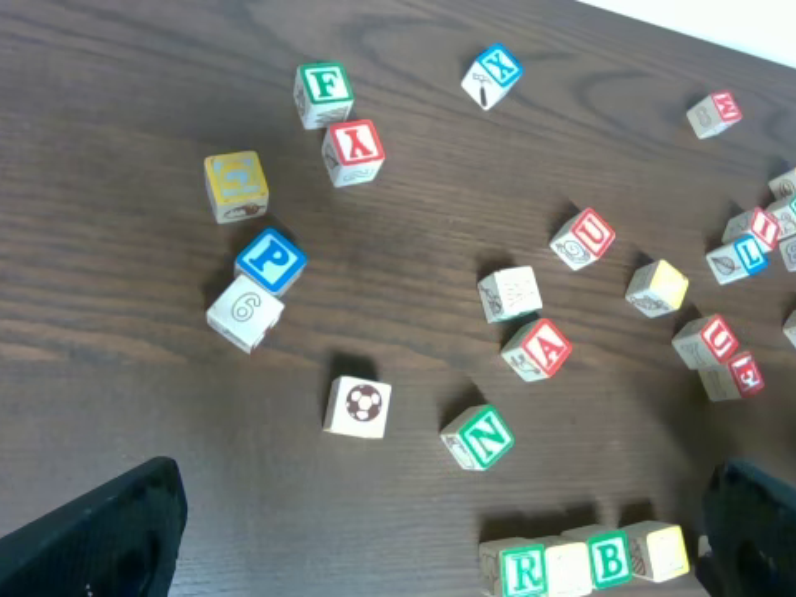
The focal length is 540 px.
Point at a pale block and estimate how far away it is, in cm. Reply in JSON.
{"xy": [360, 397], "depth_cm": 30.5}
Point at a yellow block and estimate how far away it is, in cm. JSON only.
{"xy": [234, 176], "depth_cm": 31.1}
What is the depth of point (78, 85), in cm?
32.3
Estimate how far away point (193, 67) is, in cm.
35.3
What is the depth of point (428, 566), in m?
0.324
